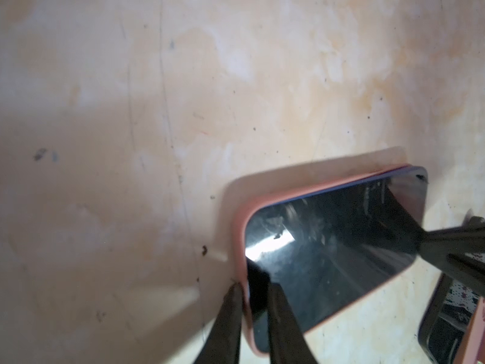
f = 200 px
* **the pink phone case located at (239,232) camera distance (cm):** 8.9
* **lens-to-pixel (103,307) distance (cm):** 7.9
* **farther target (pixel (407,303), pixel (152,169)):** pixel (407,303)
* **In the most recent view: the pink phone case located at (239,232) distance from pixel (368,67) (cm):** 13.1
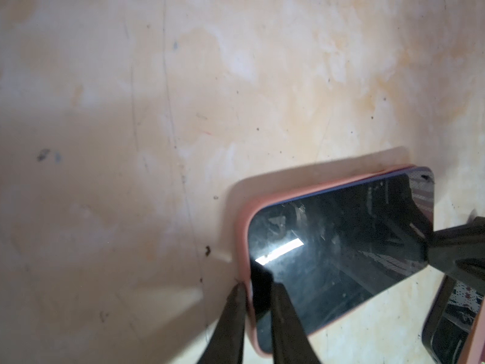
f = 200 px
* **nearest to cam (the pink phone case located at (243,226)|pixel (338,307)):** pink phone case located at (243,226)
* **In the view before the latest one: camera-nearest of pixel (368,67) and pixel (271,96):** pixel (271,96)
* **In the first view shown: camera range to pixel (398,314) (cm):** 16.4
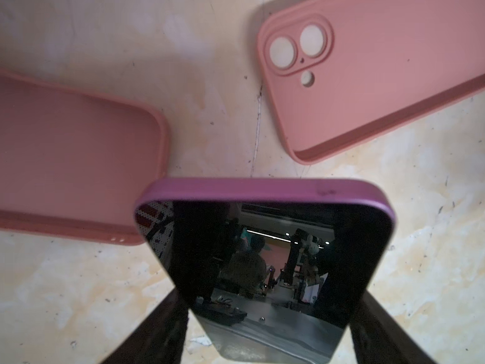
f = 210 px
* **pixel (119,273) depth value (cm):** 14.5
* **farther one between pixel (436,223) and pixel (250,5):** pixel (436,223)
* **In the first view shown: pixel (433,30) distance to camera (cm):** 16.2
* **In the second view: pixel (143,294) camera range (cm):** 8.5
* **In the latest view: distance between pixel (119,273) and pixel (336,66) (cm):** 17.6
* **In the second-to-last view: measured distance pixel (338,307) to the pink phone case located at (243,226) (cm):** 7.7
